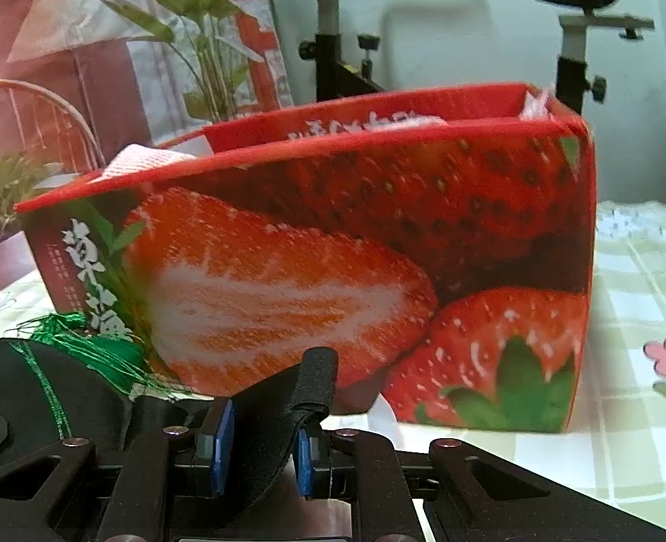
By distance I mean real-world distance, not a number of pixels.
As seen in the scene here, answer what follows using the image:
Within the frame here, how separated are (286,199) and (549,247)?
3.88 inches

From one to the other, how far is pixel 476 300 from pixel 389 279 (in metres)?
0.034

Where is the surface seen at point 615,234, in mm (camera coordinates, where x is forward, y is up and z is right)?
(352, 36, 252)

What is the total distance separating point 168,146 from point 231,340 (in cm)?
23.7

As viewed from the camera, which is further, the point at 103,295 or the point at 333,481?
the point at 103,295

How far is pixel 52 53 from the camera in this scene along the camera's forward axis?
59.2 centimetres

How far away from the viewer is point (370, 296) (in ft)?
0.595

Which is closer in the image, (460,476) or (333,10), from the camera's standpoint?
(460,476)

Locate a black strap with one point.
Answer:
(284, 415)

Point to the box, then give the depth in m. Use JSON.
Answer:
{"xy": [345, 267], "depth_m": 0.179}

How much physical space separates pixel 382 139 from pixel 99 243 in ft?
0.527

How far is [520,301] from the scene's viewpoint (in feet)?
0.526

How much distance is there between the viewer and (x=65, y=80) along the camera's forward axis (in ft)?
2.040

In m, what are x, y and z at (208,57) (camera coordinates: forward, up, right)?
(0.855, 0.444, -0.241)

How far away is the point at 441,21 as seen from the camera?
113.8 cm

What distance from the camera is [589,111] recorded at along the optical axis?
1019mm

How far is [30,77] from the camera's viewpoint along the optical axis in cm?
57.0

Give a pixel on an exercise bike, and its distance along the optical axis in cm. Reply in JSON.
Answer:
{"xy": [326, 62], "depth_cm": 108.2}

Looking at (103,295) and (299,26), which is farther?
(299,26)

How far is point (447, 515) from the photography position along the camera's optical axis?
2.63 inches
